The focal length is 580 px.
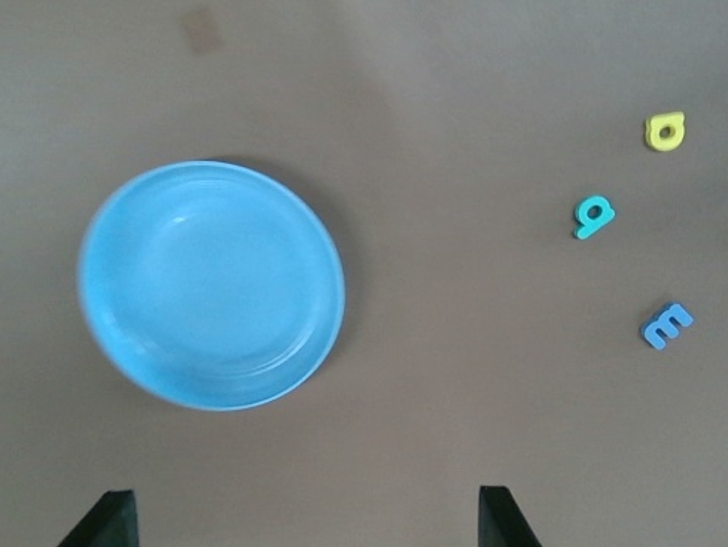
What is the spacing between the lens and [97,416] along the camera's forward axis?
48.8 centimetres

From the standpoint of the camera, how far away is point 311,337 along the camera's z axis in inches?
17.98

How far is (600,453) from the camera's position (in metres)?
0.506

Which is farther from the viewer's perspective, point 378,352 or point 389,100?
point 378,352

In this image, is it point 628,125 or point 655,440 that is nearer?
point 628,125

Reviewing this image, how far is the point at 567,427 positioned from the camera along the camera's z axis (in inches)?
19.58

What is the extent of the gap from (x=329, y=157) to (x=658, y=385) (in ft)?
1.088

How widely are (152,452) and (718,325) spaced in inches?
19.22

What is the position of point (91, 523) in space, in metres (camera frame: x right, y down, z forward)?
(-0.062, 0.057, 0.127)

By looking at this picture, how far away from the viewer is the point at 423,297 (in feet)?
1.513

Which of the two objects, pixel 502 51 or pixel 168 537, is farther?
pixel 168 537

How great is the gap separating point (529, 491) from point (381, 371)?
0.179m

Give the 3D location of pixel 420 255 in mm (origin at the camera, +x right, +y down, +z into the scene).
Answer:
(44, -14, 451)

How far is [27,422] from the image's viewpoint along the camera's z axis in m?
0.490

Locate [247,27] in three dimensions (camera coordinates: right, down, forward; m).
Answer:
(-0.081, -0.171, 0.401)

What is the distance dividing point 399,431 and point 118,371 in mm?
244

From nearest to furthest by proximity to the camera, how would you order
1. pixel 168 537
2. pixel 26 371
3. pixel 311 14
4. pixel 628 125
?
pixel 311 14
pixel 628 125
pixel 26 371
pixel 168 537

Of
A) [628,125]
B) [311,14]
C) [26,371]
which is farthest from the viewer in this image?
[26,371]

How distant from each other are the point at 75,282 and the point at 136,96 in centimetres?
15.6

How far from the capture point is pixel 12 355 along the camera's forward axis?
471 millimetres

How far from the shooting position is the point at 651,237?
1.477 ft

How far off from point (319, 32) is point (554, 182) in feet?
0.668

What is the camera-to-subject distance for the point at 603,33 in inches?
16.02
